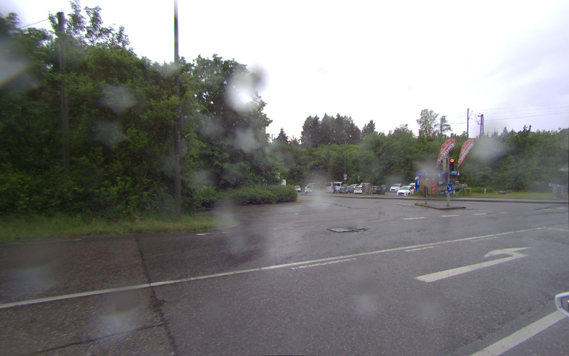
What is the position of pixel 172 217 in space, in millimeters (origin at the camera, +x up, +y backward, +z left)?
(-1149, -9356, 3663)

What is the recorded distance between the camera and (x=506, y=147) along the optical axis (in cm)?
5208

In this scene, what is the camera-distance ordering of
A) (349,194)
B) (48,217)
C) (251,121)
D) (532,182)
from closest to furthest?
(48,217) < (251,121) < (349,194) < (532,182)

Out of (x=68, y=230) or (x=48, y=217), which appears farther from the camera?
(x=48, y=217)

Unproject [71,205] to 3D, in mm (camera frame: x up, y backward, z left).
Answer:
(-693, -8296, 6118)

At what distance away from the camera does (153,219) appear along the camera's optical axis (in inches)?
343

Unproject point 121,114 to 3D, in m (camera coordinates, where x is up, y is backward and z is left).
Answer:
(1.99, -9.16, 5.20)

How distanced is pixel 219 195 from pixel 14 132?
47.5 ft

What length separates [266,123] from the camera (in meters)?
27.8

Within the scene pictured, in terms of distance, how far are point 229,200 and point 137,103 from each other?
1435 cm

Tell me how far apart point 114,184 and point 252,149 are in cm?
1722

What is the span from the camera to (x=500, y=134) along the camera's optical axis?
55.1m

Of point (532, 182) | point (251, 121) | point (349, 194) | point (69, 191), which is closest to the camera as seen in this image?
point (69, 191)

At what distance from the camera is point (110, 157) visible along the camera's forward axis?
914 centimetres

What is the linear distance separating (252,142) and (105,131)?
17.1m

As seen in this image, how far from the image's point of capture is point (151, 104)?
8.99 metres

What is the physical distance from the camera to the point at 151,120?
27.2 feet

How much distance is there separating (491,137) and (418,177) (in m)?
34.9

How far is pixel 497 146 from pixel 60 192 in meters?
60.0

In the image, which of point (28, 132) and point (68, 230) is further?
point (28, 132)

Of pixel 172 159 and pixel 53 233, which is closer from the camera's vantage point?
pixel 53 233

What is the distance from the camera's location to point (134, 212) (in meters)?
8.76

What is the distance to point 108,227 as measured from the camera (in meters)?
7.88
